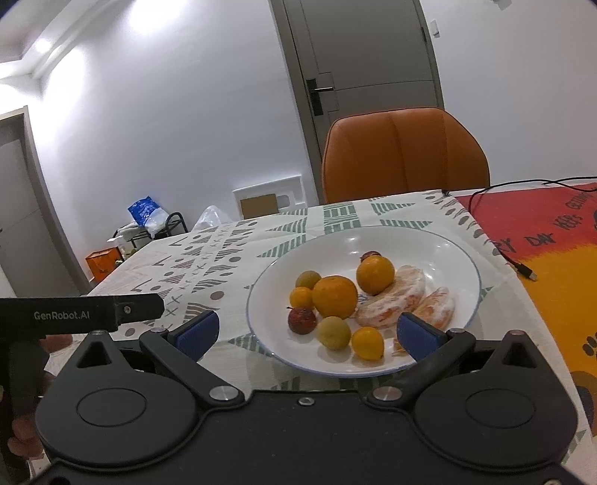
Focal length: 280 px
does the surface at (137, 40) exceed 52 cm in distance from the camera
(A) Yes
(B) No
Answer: (A) Yes
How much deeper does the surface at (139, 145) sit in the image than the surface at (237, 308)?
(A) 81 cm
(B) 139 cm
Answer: (B) 139 cm
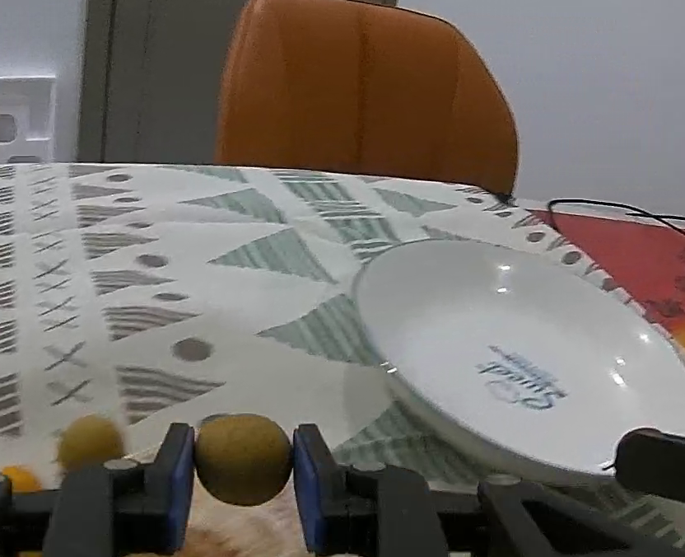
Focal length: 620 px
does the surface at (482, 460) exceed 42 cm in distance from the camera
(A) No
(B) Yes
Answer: (A) No
